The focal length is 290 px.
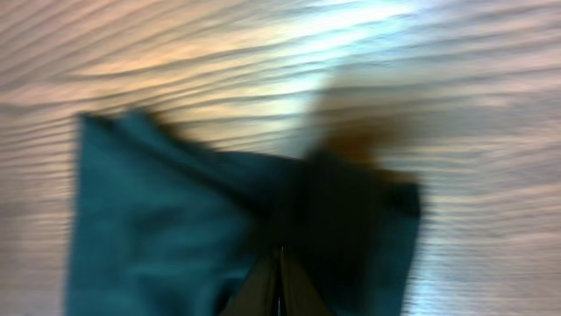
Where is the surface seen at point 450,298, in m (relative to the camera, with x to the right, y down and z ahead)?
(0.082, 0.067, 0.133)

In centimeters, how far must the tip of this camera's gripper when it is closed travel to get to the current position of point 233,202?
5.7

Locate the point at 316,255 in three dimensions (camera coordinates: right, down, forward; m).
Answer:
(0.019, 0.048, 0.137)

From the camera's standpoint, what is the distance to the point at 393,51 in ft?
0.39

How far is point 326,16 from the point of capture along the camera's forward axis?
0.399 ft

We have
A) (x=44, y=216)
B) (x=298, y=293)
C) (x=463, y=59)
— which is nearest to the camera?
(x=298, y=293)

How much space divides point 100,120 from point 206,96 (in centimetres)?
6.9

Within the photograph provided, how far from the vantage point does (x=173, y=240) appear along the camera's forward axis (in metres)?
0.16

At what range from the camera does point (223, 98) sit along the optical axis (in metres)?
0.14

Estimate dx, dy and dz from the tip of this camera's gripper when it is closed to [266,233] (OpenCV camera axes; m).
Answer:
(-0.006, 0.004, 0.049)

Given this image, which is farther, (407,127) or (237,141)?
(237,141)

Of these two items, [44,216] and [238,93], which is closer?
[238,93]

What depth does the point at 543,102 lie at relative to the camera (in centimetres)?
10.8

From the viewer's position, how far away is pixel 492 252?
0.12 m

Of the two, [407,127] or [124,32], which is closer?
[407,127]

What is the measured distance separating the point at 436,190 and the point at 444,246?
2.7 centimetres

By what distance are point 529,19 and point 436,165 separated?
6.2cm

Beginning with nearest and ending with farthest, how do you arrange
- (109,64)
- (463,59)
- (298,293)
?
(298,293), (463,59), (109,64)

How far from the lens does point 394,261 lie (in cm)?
13.2

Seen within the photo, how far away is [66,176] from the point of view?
18.0 centimetres

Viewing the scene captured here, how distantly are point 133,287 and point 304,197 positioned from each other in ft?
0.40

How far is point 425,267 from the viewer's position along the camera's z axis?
133 millimetres

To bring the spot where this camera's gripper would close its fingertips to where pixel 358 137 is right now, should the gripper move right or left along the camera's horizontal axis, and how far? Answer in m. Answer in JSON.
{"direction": "right", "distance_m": 0.037}

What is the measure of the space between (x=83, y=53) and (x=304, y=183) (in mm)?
141

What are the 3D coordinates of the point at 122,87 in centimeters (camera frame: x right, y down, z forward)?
(-8.6, -3.8, 15.5)

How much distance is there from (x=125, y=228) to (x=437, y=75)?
181 millimetres

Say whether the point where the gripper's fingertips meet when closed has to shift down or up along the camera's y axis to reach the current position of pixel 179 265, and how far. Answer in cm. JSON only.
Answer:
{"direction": "down", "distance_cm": 2.6}
